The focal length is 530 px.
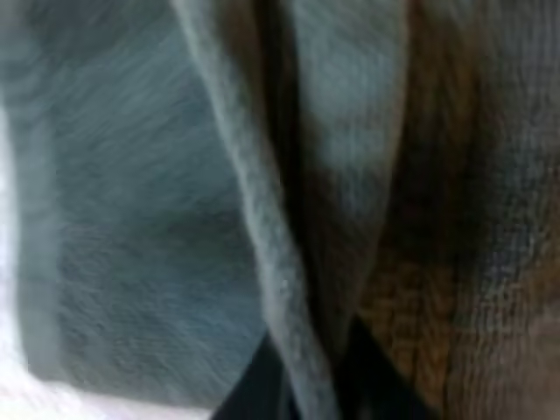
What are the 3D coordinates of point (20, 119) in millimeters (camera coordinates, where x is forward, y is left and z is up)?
(177, 88, 33)

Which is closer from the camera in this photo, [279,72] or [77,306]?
[279,72]

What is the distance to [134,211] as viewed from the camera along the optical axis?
0.570 ft

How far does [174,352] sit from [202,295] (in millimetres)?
25

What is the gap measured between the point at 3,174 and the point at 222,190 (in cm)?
7.9

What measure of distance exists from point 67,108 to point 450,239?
12.5 cm

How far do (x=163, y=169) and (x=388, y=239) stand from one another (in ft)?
0.243

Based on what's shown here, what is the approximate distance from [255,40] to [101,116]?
60 millimetres

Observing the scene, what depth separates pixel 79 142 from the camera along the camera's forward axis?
0.574 feet

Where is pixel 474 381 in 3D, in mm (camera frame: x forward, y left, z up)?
(151, -53, -46)

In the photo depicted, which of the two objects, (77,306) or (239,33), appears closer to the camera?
(239,33)

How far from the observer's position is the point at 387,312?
15.5 centimetres

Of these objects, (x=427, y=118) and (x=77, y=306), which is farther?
(x=77, y=306)

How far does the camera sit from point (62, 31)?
0.532ft

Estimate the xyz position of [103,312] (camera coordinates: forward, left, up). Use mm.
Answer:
(187, 64, -33)

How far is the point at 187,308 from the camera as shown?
181 millimetres

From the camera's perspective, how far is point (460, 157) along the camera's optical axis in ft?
0.464

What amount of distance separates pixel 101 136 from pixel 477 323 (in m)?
0.127

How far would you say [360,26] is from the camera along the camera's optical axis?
126 millimetres

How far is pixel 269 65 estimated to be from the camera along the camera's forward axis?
0.458ft

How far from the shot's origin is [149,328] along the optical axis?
18.5 centimetres
